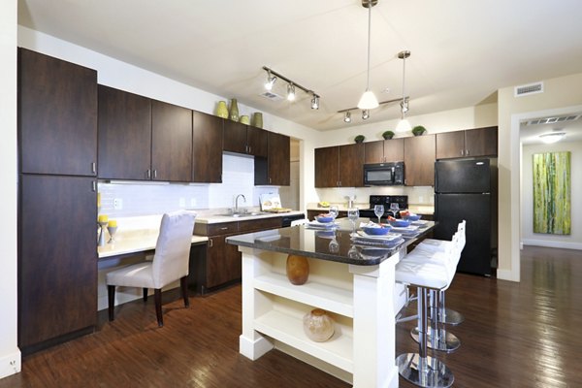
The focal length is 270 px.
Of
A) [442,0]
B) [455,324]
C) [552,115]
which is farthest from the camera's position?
[552,115]

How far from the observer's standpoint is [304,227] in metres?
2.46

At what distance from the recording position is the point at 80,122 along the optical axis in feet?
6.98

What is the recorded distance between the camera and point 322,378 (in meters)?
1.70

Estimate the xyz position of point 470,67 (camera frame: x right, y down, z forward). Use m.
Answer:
(1.99, -1.40, 2.98)

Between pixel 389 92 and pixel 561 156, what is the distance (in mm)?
4796

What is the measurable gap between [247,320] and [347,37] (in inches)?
98.6

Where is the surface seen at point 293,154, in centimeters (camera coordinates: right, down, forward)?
(6, -99, 677)

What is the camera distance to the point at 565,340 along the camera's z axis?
2104mm

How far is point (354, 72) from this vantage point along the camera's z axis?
312 cm

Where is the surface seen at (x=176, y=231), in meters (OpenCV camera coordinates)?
(-1.04, 0.34, 2.43)

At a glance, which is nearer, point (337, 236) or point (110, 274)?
point (337, 236)

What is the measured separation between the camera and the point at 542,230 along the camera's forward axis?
5.91 meters

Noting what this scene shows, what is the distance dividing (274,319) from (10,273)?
1.76 metres

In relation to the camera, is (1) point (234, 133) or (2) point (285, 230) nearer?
(2) point (285, 230)

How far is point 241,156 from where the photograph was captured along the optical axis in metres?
4.22

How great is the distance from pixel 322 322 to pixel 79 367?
1.67 meters

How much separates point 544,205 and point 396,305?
5.87 meters

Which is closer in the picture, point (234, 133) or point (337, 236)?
point (337, 236)

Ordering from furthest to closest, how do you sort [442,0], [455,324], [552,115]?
[552,115] > [455,324] > [442,0]

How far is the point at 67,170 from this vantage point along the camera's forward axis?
6.75 ft

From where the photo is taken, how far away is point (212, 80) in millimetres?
3307

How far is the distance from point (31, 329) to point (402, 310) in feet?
9.96
